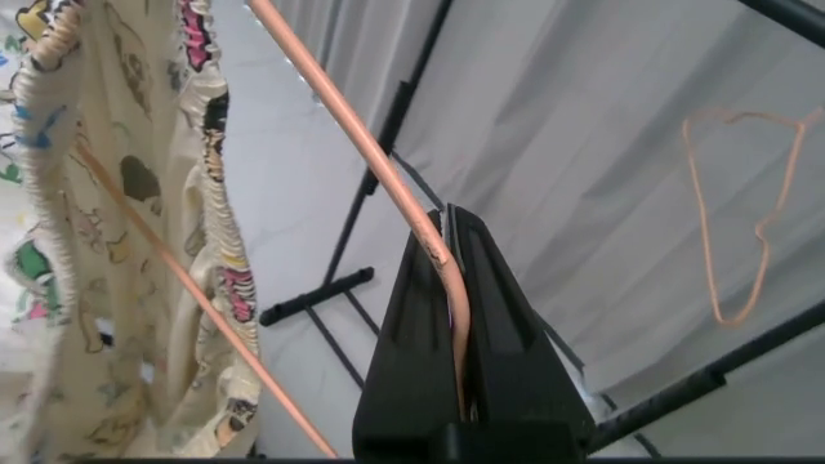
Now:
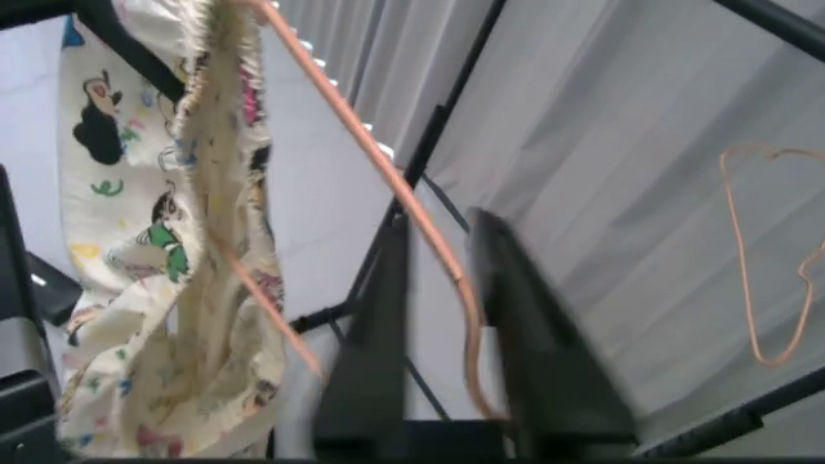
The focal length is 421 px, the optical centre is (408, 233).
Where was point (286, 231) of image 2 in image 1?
[257, 217]
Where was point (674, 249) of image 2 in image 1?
[643, 219]
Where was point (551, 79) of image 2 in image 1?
[519, 52]
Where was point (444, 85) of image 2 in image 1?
[408, 60]
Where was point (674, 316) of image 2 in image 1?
[645, 284]
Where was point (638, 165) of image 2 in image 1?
[607, 137]
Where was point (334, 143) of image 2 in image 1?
[303, 126]
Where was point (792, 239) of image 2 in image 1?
[753, 204]
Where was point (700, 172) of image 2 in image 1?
[666, 141]
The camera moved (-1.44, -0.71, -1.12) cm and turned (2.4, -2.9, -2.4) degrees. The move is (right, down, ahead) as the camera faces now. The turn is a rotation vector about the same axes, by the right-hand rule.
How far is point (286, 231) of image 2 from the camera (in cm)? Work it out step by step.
Same point in image 1: (257, 217)
Lens distortion: small
Corrected for the turn = (257, 217) rotated by (-2.4, 2.9, 2.4) degrees = (281, 229)
Shift in x = 281 - 286 = -5 px, too small to triangulate
Estimated depth ≈ 146.2 cm
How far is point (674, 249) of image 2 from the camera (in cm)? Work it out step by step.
Same point in image 1: (643, 219)
Lens distortion: small
Corrected for the turn = (643, 219) rotated by (-2.4, 2.9, 2.4) degrees = (672, 247)
Shift in x = 672 - 674 = -2 px, too small to triangulate
Estimated depth ≈ 119.8 cm
